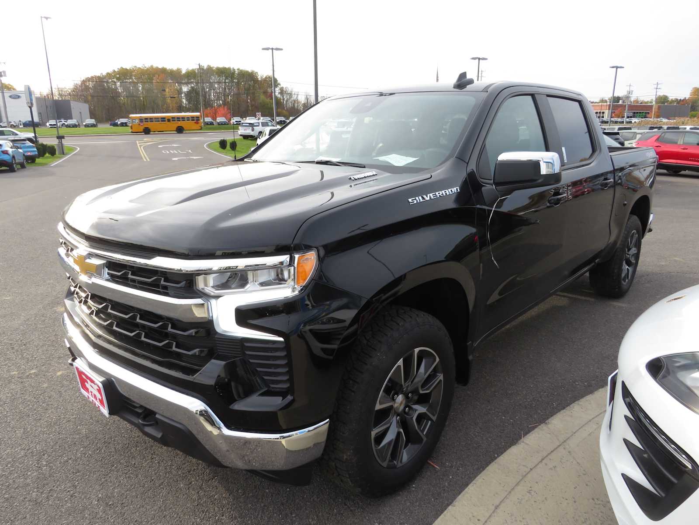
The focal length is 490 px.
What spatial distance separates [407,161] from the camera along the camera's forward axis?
2748 mm

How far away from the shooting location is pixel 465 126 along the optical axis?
274 cm

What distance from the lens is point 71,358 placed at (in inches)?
99.7

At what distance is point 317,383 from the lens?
1809 millimetres

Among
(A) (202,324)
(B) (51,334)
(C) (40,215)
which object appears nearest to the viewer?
(A) (202,324)

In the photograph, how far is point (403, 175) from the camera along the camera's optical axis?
248cm

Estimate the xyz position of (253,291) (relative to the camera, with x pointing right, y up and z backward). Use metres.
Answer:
(-0.34, -0.10, -1.75)

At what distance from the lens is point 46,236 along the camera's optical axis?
8047mm

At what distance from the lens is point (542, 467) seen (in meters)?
2.43

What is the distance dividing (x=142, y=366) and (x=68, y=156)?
3338 centimetres

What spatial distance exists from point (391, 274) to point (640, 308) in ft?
12.2

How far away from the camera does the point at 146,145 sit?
40500mm

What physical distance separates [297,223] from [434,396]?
117cm

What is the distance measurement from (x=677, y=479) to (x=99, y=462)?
2556 millimetres

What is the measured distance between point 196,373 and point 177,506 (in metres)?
0.89

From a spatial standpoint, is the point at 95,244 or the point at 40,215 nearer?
the point at 95,244

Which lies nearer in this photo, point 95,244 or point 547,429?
point 95,244

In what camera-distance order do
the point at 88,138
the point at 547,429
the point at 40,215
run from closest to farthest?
the point at 547,429
the point at 40,215
the point at 88,138

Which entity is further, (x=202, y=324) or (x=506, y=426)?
(x=506, y=426)

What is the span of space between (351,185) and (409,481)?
144cm

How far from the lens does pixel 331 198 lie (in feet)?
6.80

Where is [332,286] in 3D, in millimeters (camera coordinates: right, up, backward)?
(-62, -89, -1814)

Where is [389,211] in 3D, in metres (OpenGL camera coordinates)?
(0.17, 0.22, -2.08)
